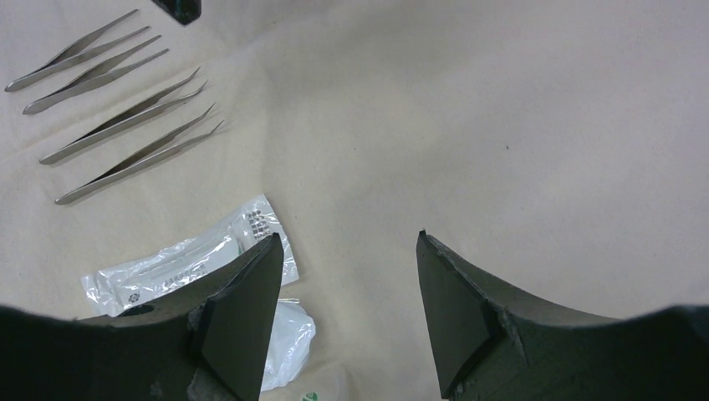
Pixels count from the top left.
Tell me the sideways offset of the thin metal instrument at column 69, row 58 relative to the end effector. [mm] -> 191 millimeters to the left
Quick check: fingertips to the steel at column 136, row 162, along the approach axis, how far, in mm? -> 88 millimeters
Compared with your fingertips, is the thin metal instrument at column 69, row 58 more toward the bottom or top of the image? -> top
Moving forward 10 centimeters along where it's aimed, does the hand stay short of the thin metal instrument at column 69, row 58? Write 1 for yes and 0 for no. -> 1
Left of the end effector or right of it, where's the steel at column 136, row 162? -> left
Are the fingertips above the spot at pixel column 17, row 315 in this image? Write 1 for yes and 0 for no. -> 1
